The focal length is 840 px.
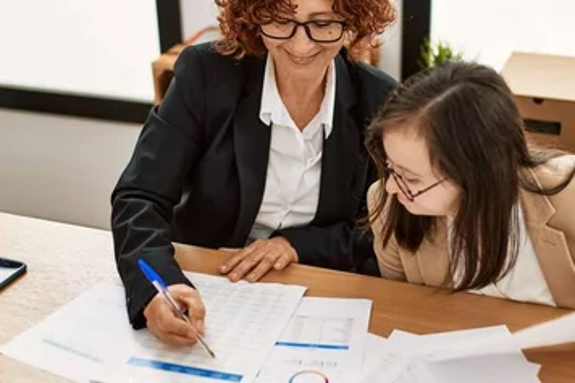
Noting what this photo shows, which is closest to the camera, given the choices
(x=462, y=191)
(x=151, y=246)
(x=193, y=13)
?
(x=462, y=191)

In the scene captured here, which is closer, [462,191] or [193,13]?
[462,191]

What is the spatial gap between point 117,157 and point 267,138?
1.66 m

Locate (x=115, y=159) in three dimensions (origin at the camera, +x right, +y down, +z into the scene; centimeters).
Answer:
(-64, -12, 321)

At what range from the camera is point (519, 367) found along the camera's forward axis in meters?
1.14

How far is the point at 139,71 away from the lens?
10.1 ft

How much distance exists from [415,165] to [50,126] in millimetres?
2342

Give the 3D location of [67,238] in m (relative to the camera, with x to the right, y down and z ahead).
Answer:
(-0.40, 0.09, 1.57)

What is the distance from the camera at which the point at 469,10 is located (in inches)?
101

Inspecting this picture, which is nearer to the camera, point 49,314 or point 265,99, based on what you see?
point 49,314

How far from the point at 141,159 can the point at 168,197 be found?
90 mm

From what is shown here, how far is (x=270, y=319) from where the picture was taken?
1.29 metres

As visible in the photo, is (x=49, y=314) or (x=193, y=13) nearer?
(x=49, y=314)

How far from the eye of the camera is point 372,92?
170 cm

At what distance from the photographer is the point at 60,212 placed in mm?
3416

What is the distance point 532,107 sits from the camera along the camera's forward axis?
214 cm

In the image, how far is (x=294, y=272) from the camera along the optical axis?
1432mm

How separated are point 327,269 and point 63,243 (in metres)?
0.48

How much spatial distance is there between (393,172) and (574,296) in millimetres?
373

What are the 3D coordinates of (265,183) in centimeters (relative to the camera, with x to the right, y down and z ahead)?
(-4, -2, 168)

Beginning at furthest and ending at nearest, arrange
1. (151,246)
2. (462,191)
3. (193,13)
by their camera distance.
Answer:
(193,13)
(151,246)
(462,191)

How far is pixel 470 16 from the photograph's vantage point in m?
2.56

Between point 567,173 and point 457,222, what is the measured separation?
0.68ft
